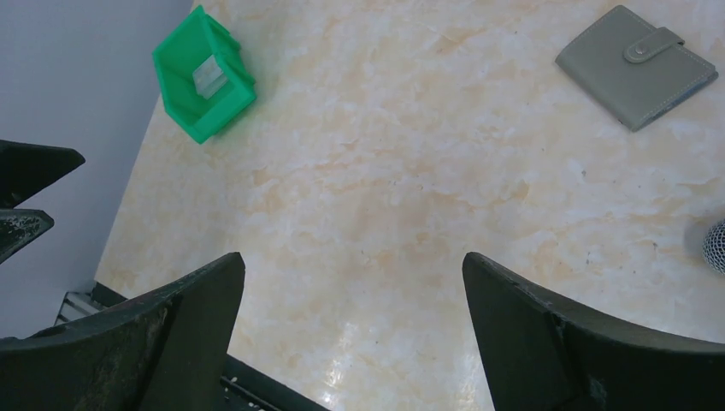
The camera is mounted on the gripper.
Align with the closed card holder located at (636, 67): left or right?
Answer: right
